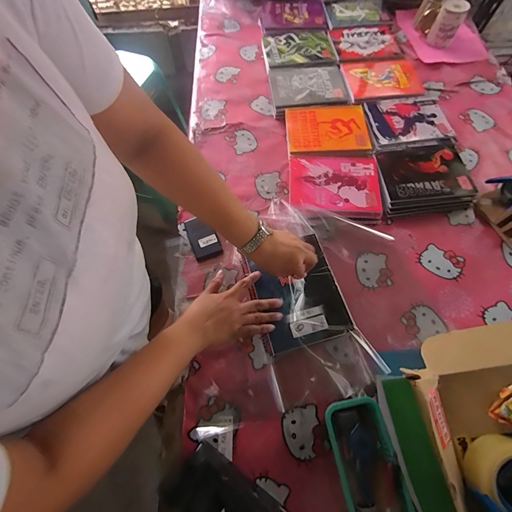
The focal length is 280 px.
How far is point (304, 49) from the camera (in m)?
0.84
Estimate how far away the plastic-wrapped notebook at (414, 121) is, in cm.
72.5
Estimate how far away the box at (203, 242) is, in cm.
62.9
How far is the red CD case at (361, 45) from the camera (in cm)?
85.2
